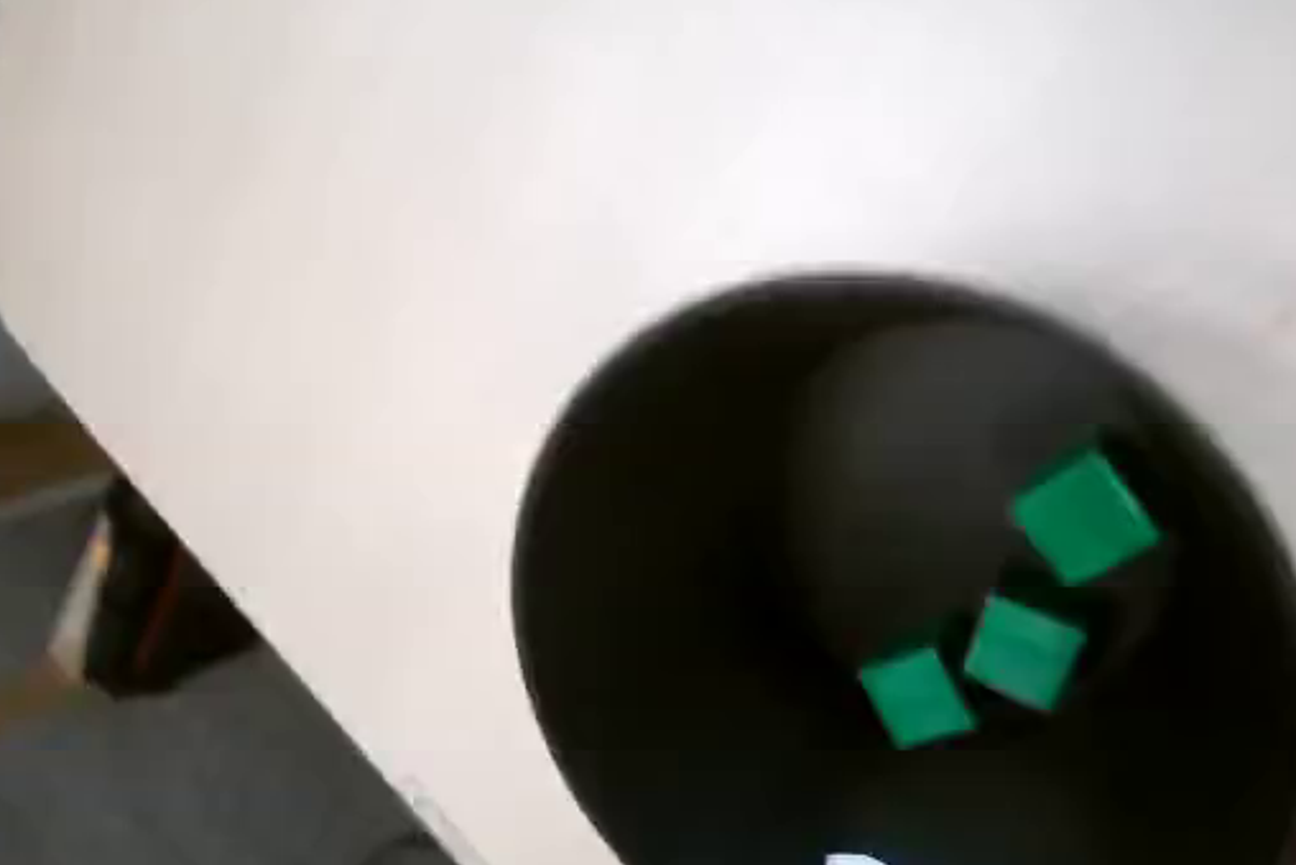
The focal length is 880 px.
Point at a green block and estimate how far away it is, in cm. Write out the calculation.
Position in the image: (1082, 519)
Endpoints: (1054, 476), (1113, 565)
Apparent size = √((1113 - 1054)² + (565 - 476)²) = 107 px
Physical size ≈ 2.2 cm
Depth = focal length × physical size / apparent size = 880 × 2.2 / 107 = 18.1 cm
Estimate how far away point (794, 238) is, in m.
0.220
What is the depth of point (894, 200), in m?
0.206
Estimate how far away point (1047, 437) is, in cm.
20.4
